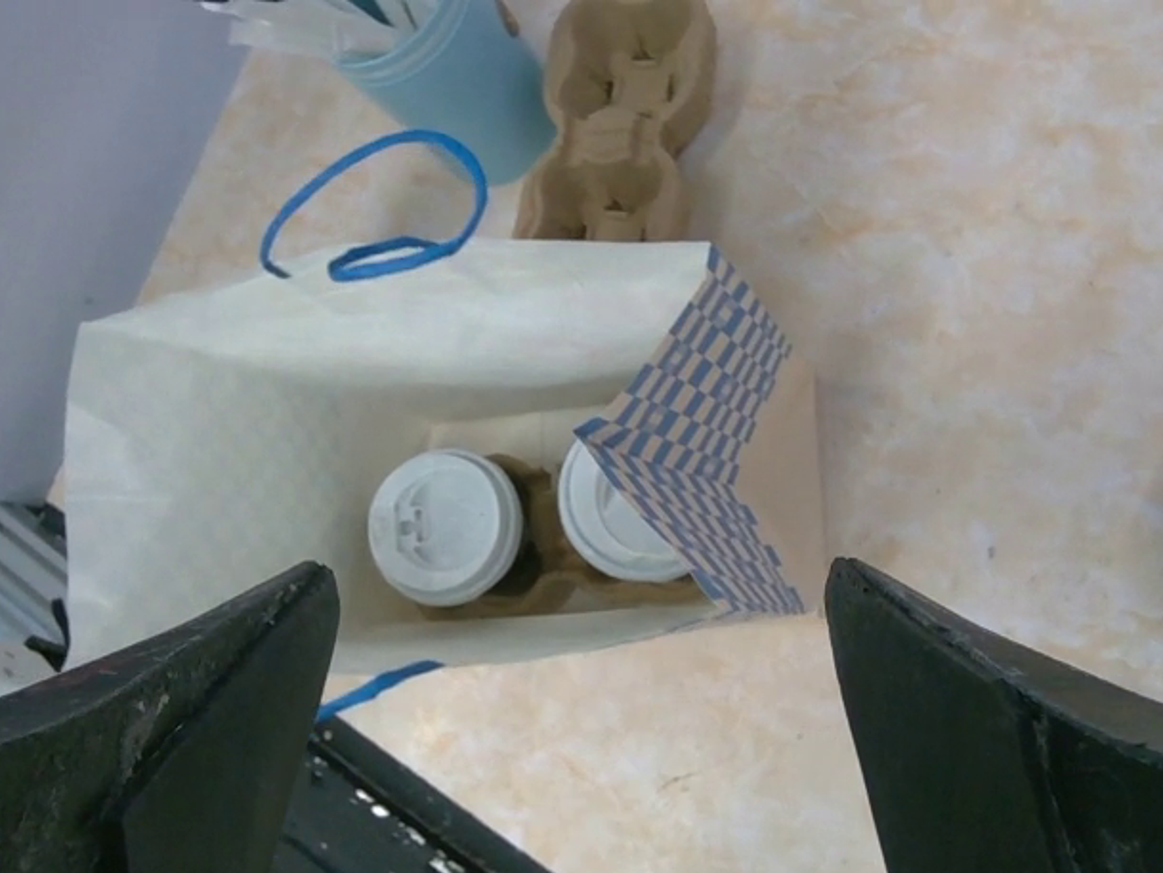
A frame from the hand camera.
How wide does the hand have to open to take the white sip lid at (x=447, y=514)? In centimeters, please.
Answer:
around 8.7 centimeters
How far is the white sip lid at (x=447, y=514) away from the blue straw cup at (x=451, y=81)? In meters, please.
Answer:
around 0.271 meters
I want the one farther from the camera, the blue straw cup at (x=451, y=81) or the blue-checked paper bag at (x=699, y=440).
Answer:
the blue straw cup
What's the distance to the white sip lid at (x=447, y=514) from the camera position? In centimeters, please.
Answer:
around 46.6 centimeters
